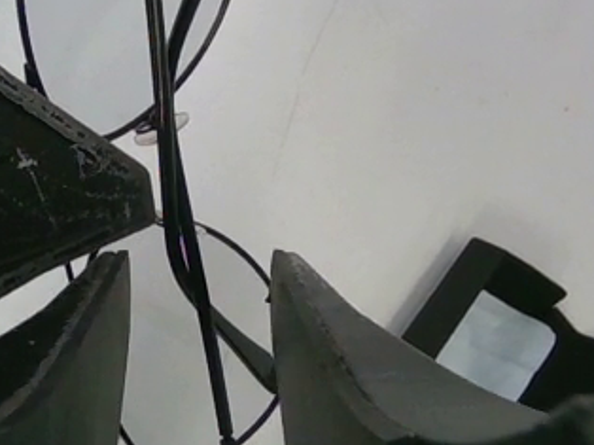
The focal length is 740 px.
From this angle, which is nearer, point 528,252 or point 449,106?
point 528,252

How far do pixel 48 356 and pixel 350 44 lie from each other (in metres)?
0.41

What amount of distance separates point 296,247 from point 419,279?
68 millimetres

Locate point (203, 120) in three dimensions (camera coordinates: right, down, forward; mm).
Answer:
(-57, -62, 444)

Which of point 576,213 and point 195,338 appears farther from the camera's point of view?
point 576,213

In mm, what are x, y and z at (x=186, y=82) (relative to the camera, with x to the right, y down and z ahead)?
(-69, -87, 454)

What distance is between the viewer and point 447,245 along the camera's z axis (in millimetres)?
418

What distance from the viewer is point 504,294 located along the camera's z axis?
1.285ft

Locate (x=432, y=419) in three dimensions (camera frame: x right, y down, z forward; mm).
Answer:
(12, 18, 72)

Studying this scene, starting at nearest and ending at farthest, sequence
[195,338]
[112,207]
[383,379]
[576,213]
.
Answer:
[383,379] → [112,207] → [195,338] → [576,213]

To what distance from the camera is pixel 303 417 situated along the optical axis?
106mm

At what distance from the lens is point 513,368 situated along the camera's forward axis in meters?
0.38

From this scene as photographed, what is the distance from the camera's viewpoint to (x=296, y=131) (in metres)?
0.44

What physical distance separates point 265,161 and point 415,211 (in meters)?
0.09

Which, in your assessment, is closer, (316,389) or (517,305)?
(316,389)

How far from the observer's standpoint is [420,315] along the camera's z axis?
0.38m

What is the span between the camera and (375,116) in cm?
45.0

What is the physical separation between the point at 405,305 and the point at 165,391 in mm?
133

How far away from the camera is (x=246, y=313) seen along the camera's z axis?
397 mm

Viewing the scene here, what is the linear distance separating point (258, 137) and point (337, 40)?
87mm

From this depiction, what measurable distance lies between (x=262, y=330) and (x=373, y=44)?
198mm

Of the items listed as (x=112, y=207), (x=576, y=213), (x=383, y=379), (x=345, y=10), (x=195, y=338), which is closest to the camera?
(x=383, y=379)

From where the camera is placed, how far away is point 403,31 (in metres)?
0.48
